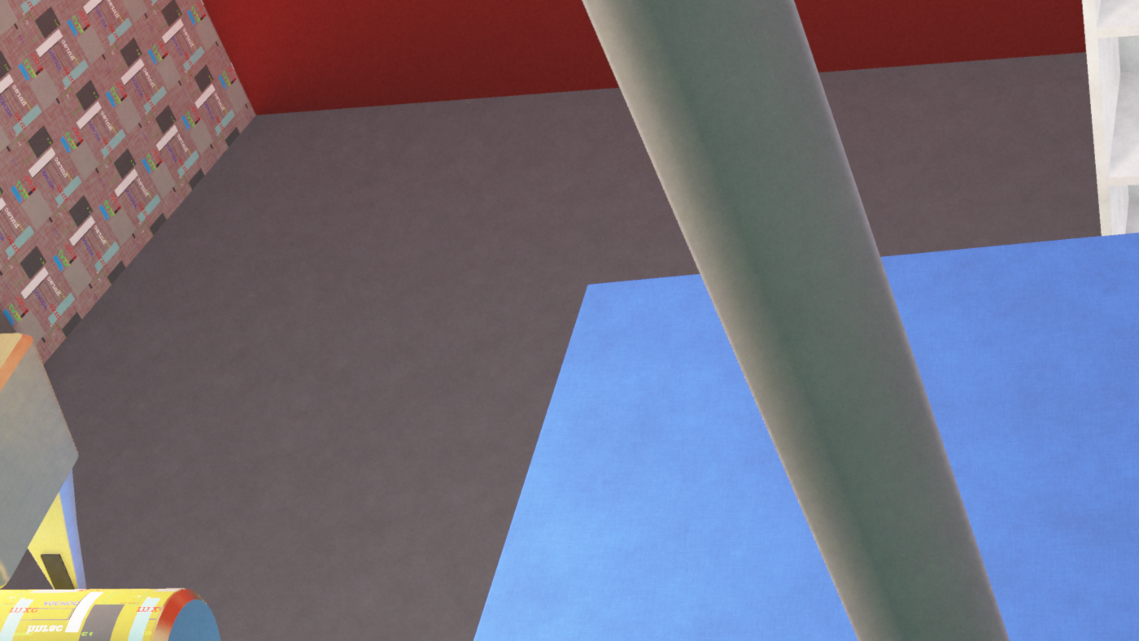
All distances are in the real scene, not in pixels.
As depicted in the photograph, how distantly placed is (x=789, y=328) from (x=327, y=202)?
9.182 feet

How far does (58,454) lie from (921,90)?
2.519m

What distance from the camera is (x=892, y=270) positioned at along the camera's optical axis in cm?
110.8

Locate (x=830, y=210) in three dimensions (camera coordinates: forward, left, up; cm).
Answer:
(41.5, -7.3, 3.1)

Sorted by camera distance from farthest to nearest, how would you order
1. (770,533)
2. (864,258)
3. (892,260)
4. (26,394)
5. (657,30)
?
1. (892,260)
2. (770,533)
3. (26,394)
4. (864,258)
5. (657,30)

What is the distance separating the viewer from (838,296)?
1.406 feet

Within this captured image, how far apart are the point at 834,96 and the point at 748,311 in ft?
8.418

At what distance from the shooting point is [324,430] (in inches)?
99.83

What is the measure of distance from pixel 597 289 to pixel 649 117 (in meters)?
0.797

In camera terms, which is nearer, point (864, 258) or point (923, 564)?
point (864, 258)

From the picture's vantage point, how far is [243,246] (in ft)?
10.208

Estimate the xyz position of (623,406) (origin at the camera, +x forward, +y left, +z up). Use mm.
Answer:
(1074, -39, -62)

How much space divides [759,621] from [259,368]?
1.983 m

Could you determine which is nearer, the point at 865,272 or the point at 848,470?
the point at 865,272

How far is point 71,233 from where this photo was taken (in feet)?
9.968

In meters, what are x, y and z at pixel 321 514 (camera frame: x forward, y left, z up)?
(2.365, 0.397, -0.311)

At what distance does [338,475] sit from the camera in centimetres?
243.1

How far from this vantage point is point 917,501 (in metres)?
0.480

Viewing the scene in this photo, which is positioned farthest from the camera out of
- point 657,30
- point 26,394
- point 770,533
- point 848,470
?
point 770,533

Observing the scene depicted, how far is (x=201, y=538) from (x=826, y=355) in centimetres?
210.5

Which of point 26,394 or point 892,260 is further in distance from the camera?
point 892,260

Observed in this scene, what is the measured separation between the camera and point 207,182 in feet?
11.127

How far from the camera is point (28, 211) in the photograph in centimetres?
293.2
